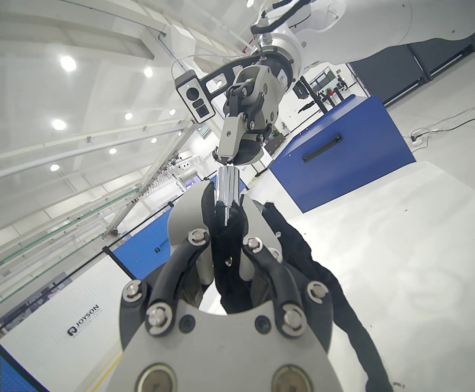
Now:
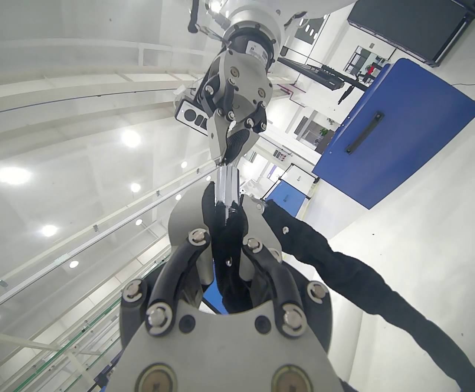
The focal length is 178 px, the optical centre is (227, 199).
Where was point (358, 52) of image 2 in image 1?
[325, 72]
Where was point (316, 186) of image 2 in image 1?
[256, 180]
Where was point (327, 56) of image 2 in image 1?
hidden
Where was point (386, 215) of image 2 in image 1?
[318, 221]
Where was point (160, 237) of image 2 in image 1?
[81, 191]
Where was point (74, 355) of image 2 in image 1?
out of view
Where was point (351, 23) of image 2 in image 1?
hidden
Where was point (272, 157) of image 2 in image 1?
hidden
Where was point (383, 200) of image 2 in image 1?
[318, 208]
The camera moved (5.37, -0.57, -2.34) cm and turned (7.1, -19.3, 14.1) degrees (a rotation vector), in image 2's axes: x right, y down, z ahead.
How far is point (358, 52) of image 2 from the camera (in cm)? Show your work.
In image 1: (325, 72)
Lens distortion: too large to triangulate
Depth ≈ 451.9 cm
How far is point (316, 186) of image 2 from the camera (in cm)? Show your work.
In image 1: (256, 180)
Lens distortion: small
With the camera's turn undone = (256, 180) rotated by (-7.1, 19.3, -14.1) degrees = (319, 186)
Disparity in x = 319 − 316 = 3 px, too small to triangulate
Depth ≈ 574.2 cm
